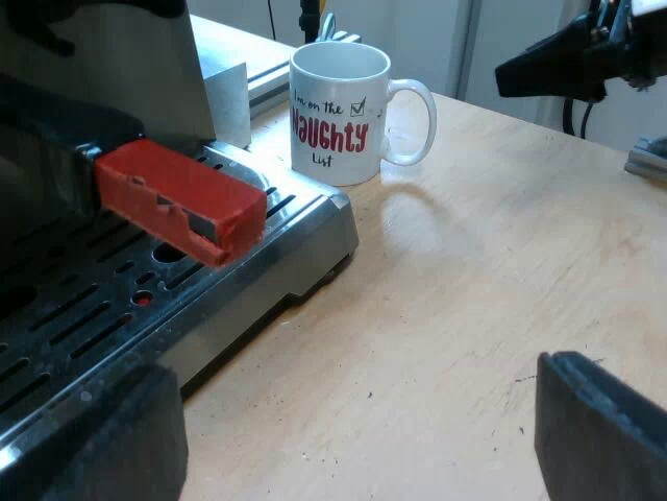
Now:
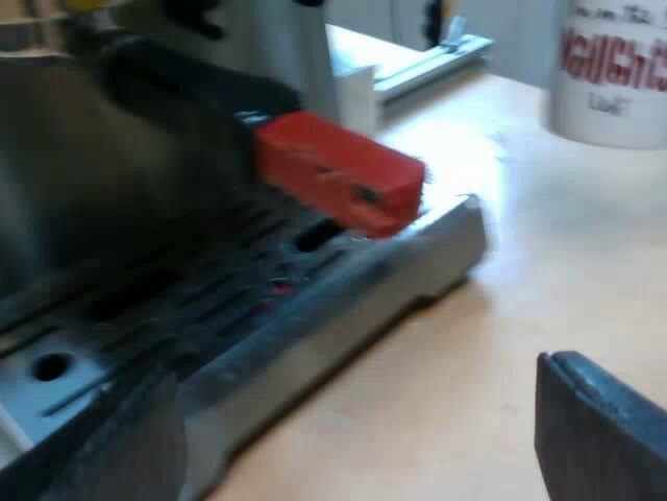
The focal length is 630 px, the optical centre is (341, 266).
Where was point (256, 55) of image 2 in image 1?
[110, 64]
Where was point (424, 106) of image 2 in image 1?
hidden
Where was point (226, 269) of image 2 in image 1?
[86, 283]
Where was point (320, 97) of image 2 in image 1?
[181, 104]
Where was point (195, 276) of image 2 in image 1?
[53, 291]
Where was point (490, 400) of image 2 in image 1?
[353, 393]
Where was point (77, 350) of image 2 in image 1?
out of view
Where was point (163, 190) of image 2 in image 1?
[14, 203]
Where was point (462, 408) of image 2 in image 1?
[327, 403]
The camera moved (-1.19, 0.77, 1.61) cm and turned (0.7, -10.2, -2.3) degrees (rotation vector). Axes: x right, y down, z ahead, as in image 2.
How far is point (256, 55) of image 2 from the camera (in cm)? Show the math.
Match in image 1: (110, 64)
Lens distortion: small
With the camera's turn undone = (110, 64) rotated by (-0.7, 10.2, 2.3) degrees = (239, 75)
Disparity in y = 75 - 55 = 20 px
Pixels from centre = 75 - 266 = -191 px
Depth = (focal length * move down - pixels from centre * move ahead) / disparity = (630 * 0.77 - (-191) * 1.61) / 20 = (485.1 - (-307.51)) / 20 = 792.61 / 20 = 39.6 cm
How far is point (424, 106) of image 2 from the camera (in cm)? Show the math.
Match in image 1: hidden, so can't triangulate
Depth by eye ~ 64.4 cm
